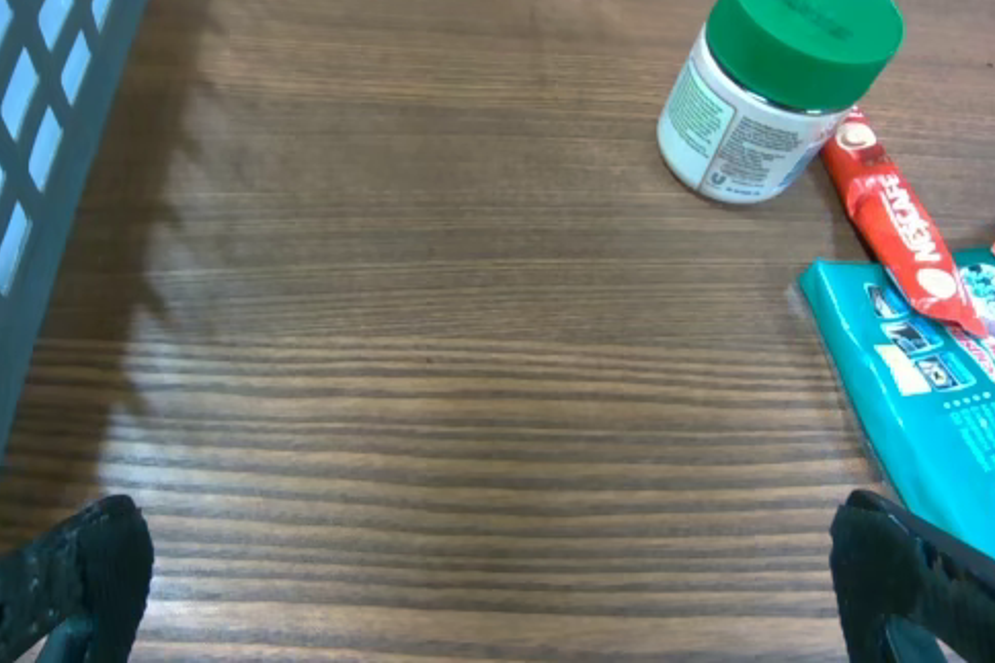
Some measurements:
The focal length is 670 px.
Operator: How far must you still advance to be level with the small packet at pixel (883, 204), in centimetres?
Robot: ~20.7 cm
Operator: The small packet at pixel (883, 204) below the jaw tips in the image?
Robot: no
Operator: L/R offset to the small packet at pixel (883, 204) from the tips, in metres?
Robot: right: 0.170 m
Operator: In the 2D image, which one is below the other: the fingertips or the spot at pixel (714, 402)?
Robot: the fingertips
